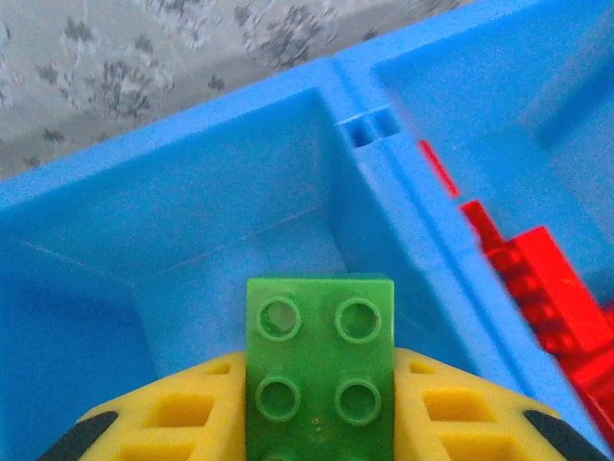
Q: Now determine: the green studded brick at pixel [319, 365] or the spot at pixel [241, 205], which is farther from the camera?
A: spot at pixel [241, 205]
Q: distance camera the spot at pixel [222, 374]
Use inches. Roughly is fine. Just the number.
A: 3
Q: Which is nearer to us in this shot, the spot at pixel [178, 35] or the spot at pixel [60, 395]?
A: spot at pixel [60, 395]
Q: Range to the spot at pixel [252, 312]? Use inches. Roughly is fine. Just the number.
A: 3
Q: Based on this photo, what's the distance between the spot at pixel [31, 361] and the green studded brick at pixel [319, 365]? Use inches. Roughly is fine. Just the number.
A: 4
